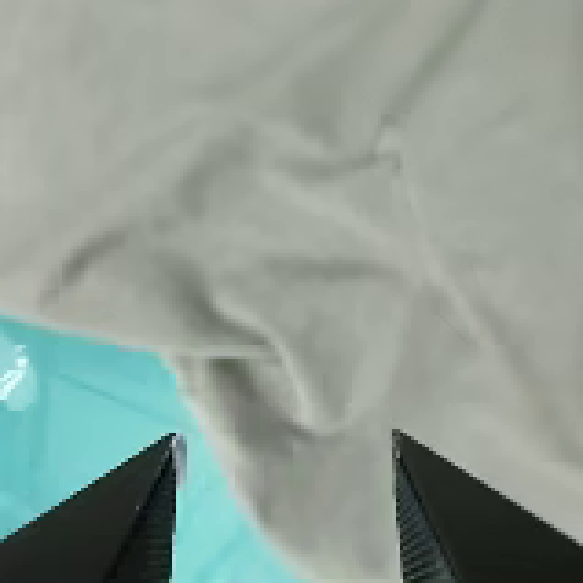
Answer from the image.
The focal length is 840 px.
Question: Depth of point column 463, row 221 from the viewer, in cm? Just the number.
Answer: 30.0

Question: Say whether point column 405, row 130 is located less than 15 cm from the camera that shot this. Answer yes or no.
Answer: No

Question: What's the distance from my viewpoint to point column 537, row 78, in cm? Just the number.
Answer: 28.2

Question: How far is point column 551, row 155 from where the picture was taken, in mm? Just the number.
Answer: 285

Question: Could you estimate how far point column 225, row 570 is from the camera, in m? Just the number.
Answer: 0.373

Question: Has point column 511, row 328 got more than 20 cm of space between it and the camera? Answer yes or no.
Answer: Yes

